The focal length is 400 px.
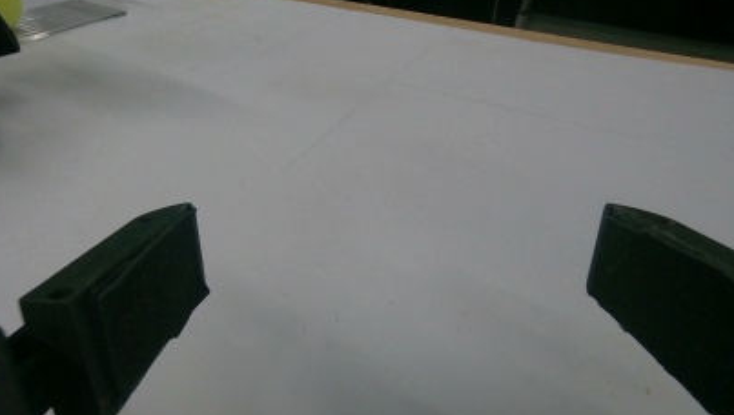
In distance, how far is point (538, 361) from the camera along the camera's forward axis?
0.137 metres

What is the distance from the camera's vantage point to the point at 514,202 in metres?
0.199

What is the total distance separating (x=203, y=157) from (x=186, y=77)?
11.5 cm

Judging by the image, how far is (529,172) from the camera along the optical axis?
21.9cm

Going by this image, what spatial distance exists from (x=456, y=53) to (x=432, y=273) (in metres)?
0.248

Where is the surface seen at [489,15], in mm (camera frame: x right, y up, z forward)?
(454, 716, 1471)

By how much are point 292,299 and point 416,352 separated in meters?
0.051

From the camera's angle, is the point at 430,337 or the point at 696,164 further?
the point at 696,164

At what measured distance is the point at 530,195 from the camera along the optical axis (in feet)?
0.667

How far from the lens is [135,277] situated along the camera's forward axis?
63 mm

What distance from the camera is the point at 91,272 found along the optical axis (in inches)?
2.31

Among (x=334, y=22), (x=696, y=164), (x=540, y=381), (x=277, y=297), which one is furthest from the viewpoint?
(x=334, y=22)

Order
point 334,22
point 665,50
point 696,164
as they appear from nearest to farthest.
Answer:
point 696,164 < point 334,22 < point 665,50

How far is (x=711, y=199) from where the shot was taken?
20.6cm

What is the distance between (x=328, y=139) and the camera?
238mm

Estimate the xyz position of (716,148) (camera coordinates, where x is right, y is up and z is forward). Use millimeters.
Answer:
(213, 36, 243)

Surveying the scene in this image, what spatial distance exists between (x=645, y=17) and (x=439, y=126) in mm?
1443

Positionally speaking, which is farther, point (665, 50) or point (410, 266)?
point (665, 50)

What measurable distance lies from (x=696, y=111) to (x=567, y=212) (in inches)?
6.69

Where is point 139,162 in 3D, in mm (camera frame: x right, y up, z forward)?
(-126, 25, 216)

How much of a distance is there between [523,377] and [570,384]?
0.050 ft

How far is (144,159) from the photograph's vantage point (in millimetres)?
219

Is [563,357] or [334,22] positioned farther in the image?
[334,22]
